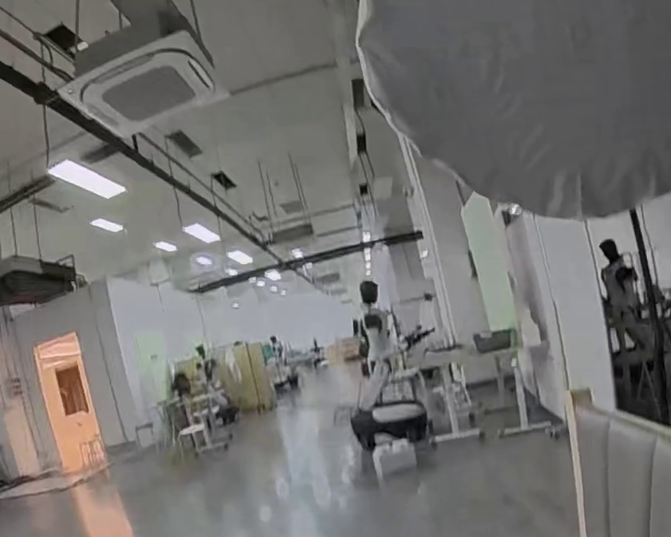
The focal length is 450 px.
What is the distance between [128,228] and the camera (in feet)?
25.363

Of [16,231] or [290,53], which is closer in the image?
[290,53]

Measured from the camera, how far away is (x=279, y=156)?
8.382m

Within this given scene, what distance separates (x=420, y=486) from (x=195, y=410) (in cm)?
444.2

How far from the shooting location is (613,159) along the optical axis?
89.2cm

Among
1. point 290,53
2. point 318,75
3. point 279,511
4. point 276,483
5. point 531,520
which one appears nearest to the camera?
point 531,520

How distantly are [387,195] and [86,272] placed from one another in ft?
17.295

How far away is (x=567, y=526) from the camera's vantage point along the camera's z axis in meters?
1.740

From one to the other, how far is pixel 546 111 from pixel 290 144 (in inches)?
296.15

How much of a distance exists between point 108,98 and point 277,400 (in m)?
5.373

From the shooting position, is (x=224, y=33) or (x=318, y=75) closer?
(x=224, y=33)

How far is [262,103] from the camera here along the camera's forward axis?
6.956 meters

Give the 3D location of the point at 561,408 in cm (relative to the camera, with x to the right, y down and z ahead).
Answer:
(184.7, 102.8, 326.3)

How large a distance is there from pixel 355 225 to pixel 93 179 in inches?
186.14

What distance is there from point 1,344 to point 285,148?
19.823 feet

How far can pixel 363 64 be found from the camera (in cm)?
97.6

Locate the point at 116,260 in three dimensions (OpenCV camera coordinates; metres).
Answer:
(-3.819, -0.314, 7.479)

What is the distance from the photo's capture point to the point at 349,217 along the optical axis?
8.264 metres

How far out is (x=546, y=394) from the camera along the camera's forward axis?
11.968 feet

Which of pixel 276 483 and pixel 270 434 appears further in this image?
pixel 270 434

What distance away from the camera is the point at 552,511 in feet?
6.332

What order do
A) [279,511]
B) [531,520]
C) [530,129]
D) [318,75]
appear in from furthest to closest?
[318,75] → [279,511] → [531,520] → [530,129]

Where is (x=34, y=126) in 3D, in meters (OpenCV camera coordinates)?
(-3.984, -2.246, 5.302)
